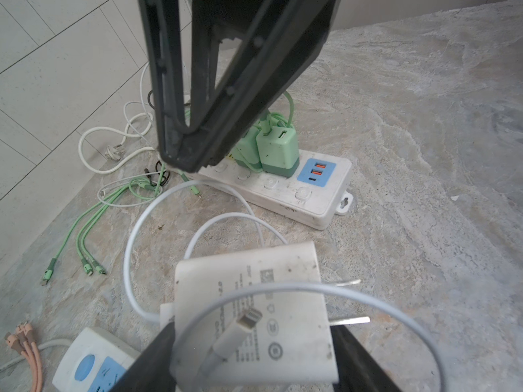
From the gripper, is the white power strip @ 306,197 toward the right or left edge of the image? Answer: Right.
The white power strip @ 306,197 needs to end up where the blue-socket strip @ 317,171 is; how far left/right, up/down and forward/back should it go by the camera's axes? Report lengths in cm. Round it. Answer: 2 cm right, 3 cm up, 2 cm forward.
